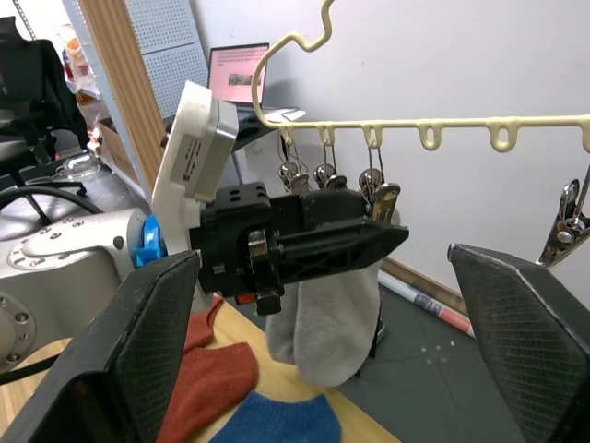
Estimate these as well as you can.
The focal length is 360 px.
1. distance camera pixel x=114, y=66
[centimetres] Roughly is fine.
Its depth is about 41 centimetres.
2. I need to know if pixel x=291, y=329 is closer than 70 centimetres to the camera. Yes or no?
yes
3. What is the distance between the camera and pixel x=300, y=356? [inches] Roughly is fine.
I'd say 12 inches.
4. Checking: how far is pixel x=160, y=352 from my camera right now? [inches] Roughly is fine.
Approximately 3 inches.
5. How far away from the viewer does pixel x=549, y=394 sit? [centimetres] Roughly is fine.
Close to 6 centimetres.
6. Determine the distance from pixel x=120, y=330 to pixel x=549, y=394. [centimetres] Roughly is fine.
Roughly 8 centimetres.
